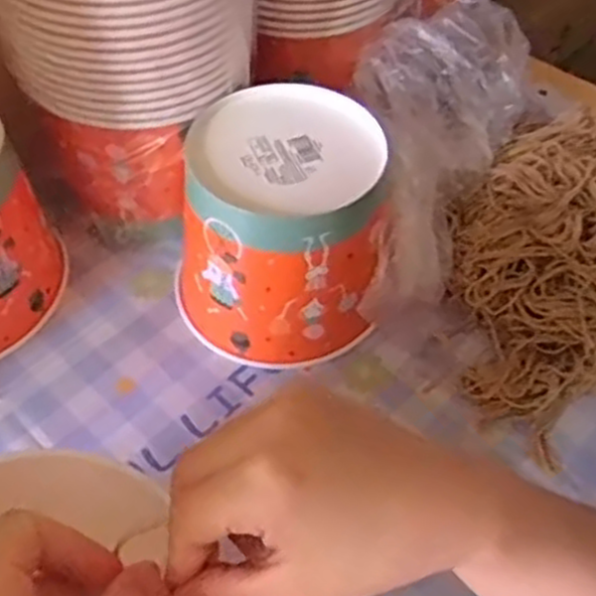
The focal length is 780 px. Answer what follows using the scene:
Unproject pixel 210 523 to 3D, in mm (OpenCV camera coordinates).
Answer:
(-29, 73, 265)

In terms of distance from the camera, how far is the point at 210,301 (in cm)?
53.9

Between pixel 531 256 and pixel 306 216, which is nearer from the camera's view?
pixel 306 216

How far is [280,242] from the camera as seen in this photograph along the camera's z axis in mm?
476

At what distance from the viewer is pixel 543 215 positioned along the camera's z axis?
0.579m

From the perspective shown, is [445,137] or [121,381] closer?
[121,381]

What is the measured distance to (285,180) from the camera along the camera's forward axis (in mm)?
495

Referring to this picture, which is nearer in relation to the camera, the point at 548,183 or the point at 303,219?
the point at 303,219

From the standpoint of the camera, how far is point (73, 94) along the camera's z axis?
0.492 m

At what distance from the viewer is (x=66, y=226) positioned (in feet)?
2.062

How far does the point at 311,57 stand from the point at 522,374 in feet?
0.945

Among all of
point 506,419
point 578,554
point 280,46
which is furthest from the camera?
point 280,46

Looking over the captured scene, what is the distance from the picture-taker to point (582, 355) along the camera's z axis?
545 mm

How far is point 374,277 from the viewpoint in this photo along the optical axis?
0.511 m

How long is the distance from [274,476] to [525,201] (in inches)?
15.64

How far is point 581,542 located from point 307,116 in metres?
0.319

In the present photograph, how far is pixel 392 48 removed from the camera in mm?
595

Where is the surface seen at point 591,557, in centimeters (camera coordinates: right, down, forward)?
(11.8, 10.3, 32.9)

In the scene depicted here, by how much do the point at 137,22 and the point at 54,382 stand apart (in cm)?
25.2

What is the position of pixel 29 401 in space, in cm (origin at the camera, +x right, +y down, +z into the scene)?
(-18.2, 6.9, 53.6)

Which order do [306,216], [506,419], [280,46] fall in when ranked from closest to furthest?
[306,216]
[506,419]
[280,46]

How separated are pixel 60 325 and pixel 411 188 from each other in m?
0.272

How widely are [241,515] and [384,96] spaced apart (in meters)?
0.440
